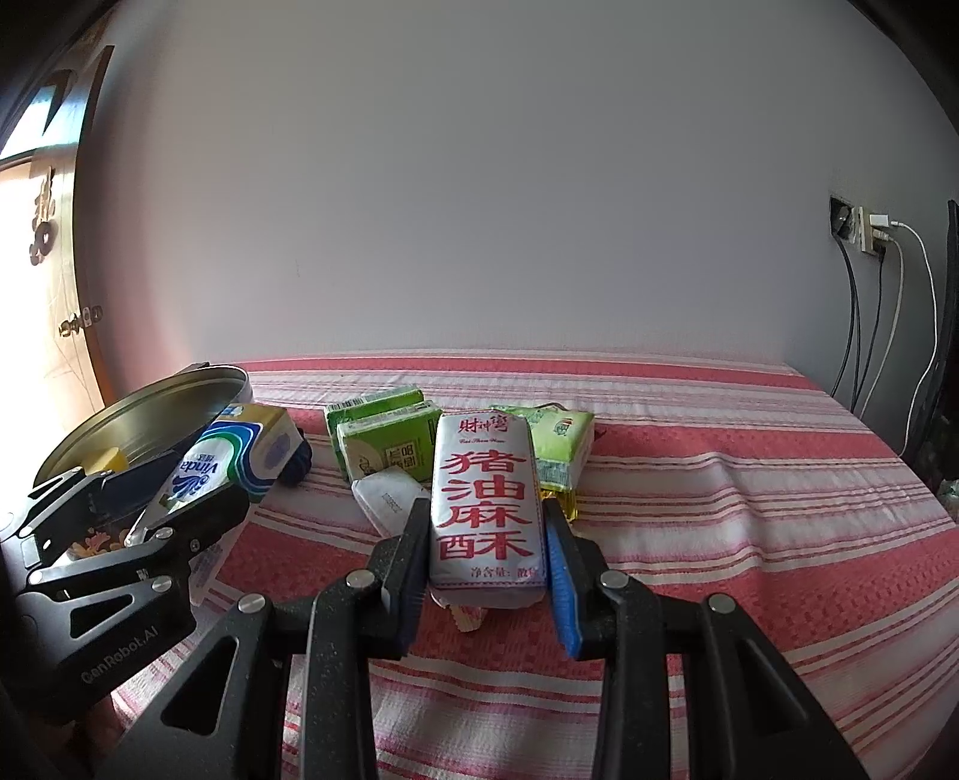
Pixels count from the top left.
(1) If the camera pans right, does the striped cloth at pixel x=730, y=477 leave the frame later or earlier than whatever is at the centre right now?
Solution: Later
(2) Which way should the camera turn, right or left, for the striped cloth at pixel x=730, y=477 to still be visible after whatever is at the centre of the current view has left the frame?
Solution: Right
